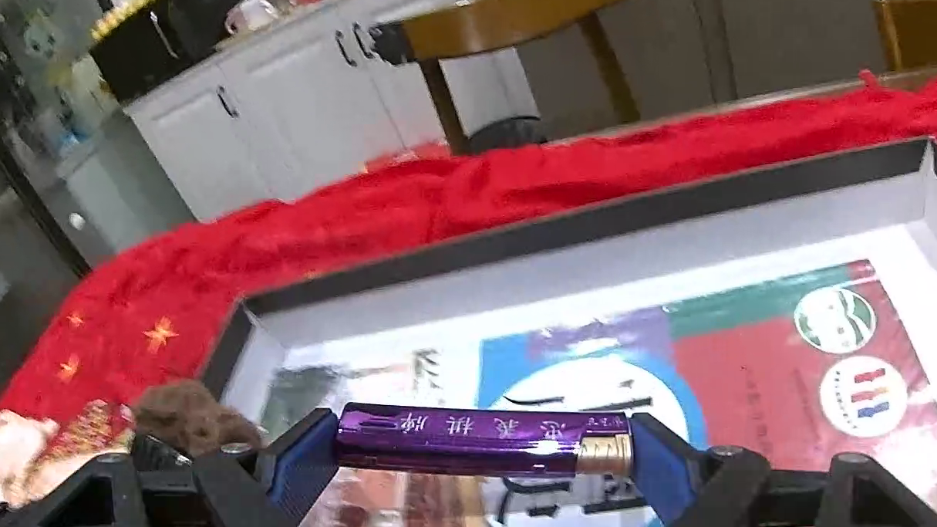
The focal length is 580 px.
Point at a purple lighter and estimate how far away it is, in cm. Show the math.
Position in the image: (378, 437)
Edges: (482, 475), (485, 410)
Size in pixels = sqrt((485 - 482)^2 + (475 - 410)^2) = 65 px
True size: about 1.6 cm
Distance = focal length * true size / size in pixels = 580 * 1.6 / 65 = 14.3 cm
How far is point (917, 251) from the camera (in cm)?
17.7
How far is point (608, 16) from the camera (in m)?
1.086
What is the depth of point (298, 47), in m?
1.548
